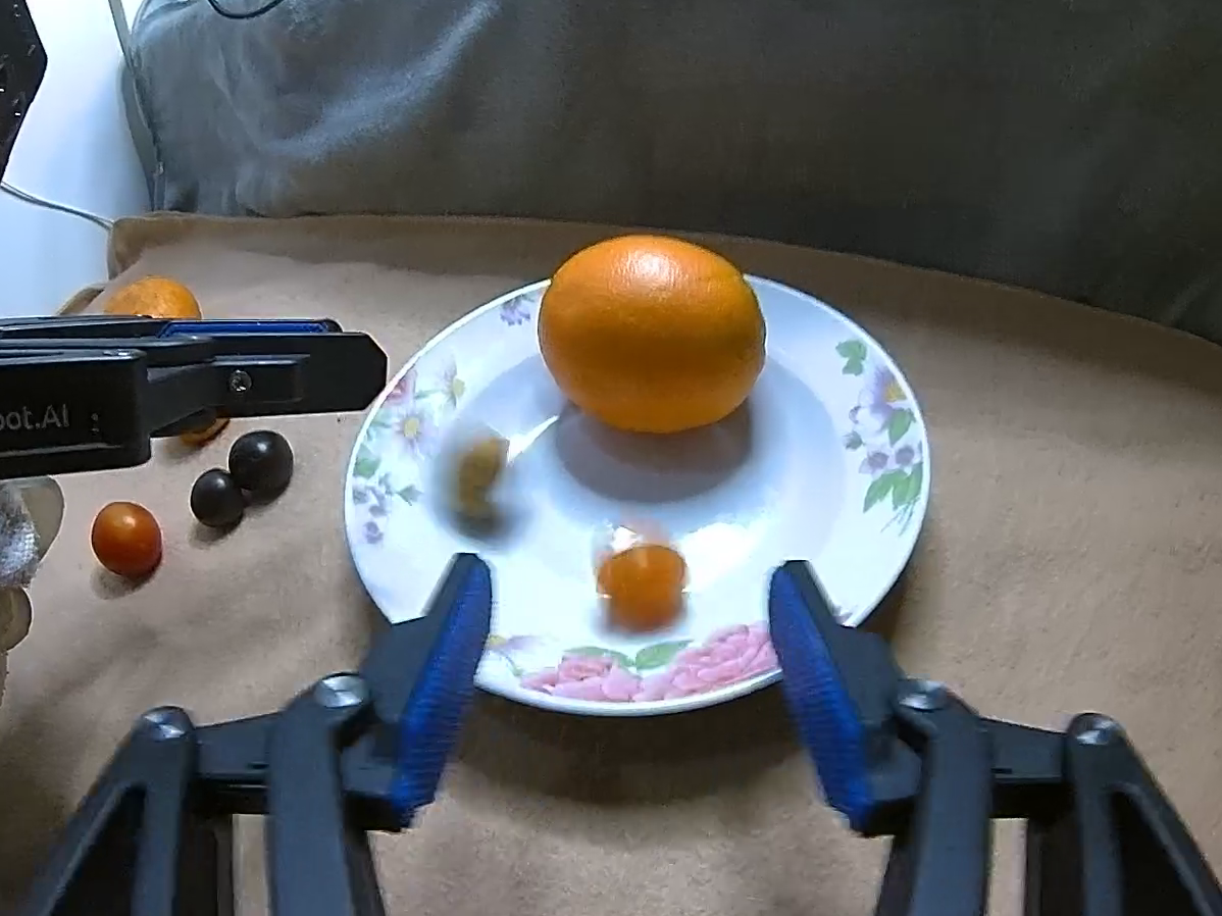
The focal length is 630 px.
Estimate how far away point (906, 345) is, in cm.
23.5
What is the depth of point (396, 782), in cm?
6.3
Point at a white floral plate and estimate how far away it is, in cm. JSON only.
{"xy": [821, 473], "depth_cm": 18.8}
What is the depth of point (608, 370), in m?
0.189
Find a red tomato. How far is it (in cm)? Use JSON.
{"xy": [123, 539], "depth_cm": 18.6}
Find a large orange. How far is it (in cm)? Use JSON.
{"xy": [651, 326], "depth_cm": 18.1}
